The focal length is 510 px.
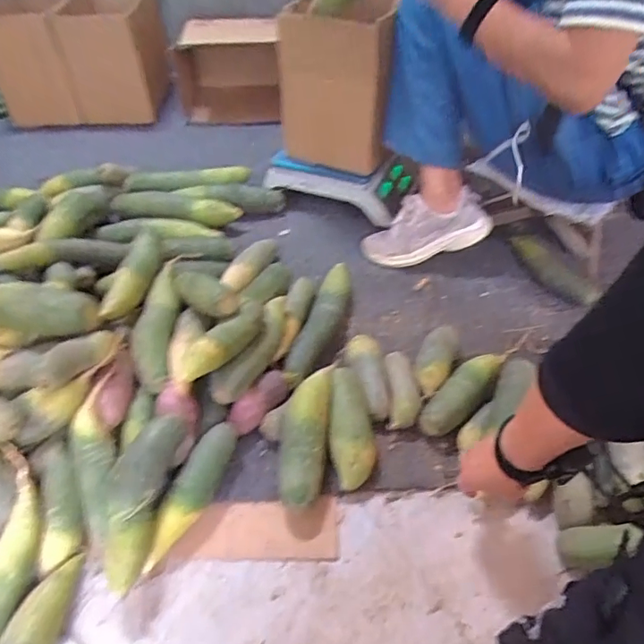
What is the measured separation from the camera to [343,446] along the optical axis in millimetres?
725

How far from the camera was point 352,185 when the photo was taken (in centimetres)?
113.7

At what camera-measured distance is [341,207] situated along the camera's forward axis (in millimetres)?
1155

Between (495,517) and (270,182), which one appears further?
(270,182)

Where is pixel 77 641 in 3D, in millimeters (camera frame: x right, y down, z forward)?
(-287, 375, 603)

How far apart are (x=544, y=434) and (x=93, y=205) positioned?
3.283ft

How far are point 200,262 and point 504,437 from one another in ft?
2.232

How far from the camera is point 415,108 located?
0.976m

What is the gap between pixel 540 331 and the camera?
942 millimetres

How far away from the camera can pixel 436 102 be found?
95.2 cm

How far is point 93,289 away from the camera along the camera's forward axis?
96.3 cm

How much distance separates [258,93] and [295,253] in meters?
0.948

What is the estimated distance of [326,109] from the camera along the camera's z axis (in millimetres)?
1063

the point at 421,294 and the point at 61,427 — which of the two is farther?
the point at 421,294

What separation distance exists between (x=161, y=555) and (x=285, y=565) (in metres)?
0.158

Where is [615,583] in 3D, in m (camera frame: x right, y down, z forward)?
(0.180, 0.161, 0.315)

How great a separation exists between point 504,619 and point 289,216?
0.876 meters

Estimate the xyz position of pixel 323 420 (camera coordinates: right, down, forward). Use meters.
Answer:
(0.002, 0.141, 0.732)

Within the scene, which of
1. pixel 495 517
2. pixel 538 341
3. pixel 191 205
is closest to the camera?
pixel 495 517

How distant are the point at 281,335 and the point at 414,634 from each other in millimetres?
469

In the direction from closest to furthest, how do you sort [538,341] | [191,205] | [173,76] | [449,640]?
[449,640] → [538,341] → [191,205] → [173,76]

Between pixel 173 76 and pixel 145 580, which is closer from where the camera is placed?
pixel 145 580

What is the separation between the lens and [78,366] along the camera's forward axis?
71.3cm
